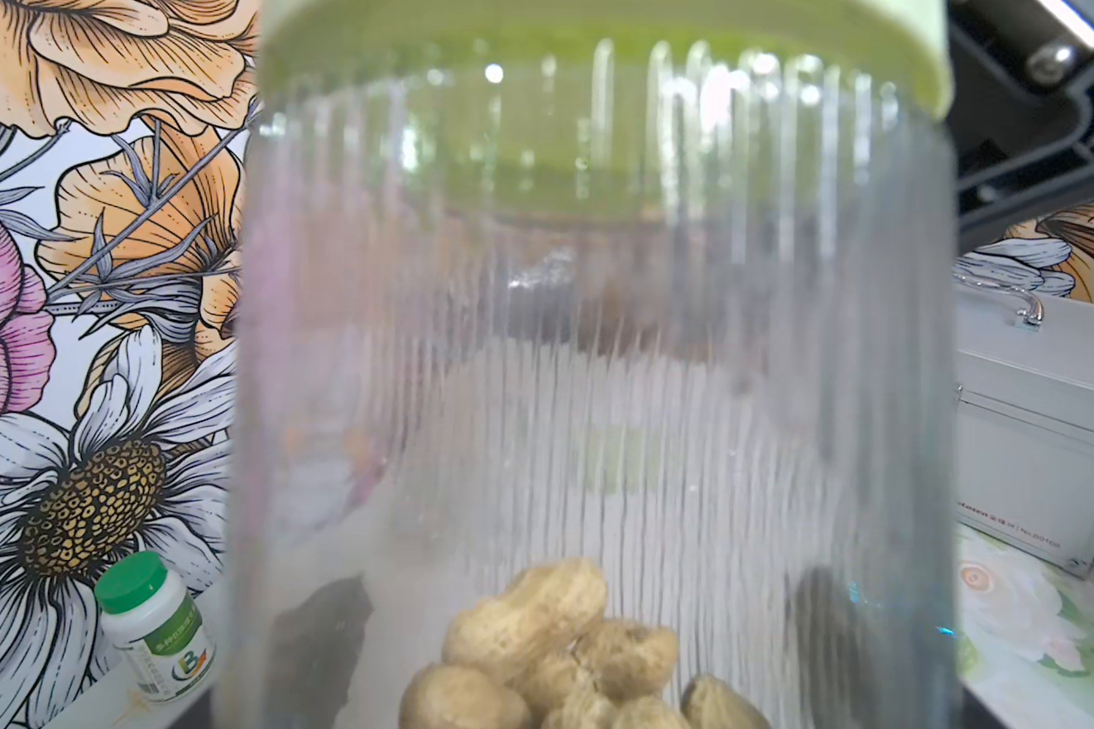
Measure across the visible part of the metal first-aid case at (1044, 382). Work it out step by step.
True span ≈ 20.9 cm
Opposite edges: (1009, 538), (1064, 299)
Span in the image = √((1064 − 1009)² + (538 − 299)²) = 245 px
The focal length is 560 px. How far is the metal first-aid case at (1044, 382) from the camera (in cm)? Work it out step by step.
Depth = focal length × true span / span in the image = 560 × 20.9 / 245 = 47.8 cm
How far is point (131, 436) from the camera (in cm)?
46.2
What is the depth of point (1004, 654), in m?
0.413
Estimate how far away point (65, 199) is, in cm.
40.8
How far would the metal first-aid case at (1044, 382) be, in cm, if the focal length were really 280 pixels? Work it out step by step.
Depth = focal length × true span / span in the image = 280 × 20.9 / 245 = 23.9 cm
